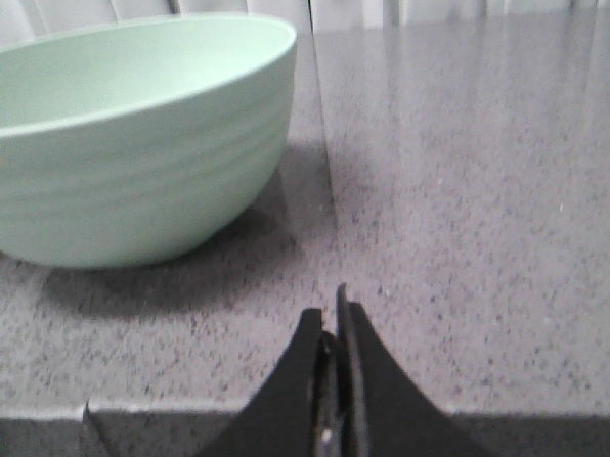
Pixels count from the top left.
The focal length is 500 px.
**Question:** Which horizontal and vertical shift centers the end effector on the bowl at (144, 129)? I need it in meters.
**Answer:** left by 0.068 m / up by 0.033 m

